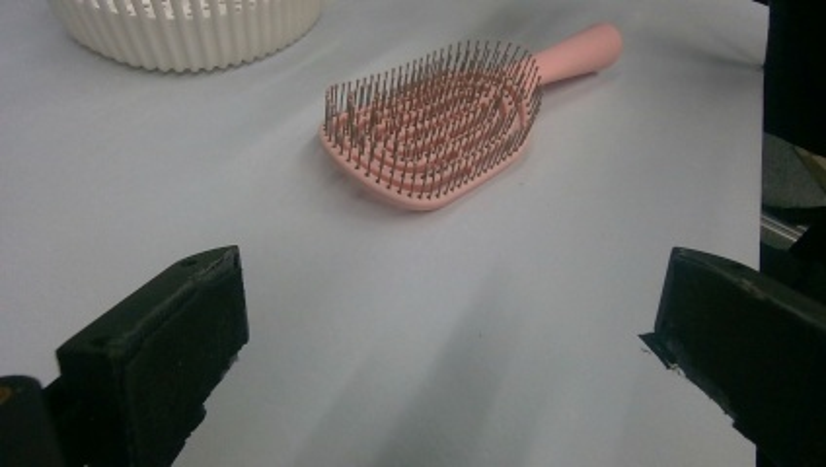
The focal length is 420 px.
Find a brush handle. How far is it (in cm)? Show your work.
Location: (587, 53)
Edges: (570, 37), (586, 73)
Size in the image = √((586 − 570)² + (73 − 37)²) = 39 px
Real size ≈ 2.4 cm
Depth = focal length × real size ÷ size in the image = 420 × 2.4 ÷ 39 = 25.8 cm
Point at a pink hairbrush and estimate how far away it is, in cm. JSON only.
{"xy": [425, 129], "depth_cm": 21.3}
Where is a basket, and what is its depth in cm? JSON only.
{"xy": [156, 34], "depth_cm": 19.8}
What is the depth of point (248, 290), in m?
0.158
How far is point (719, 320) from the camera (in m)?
0.061
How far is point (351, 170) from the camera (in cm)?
18.3
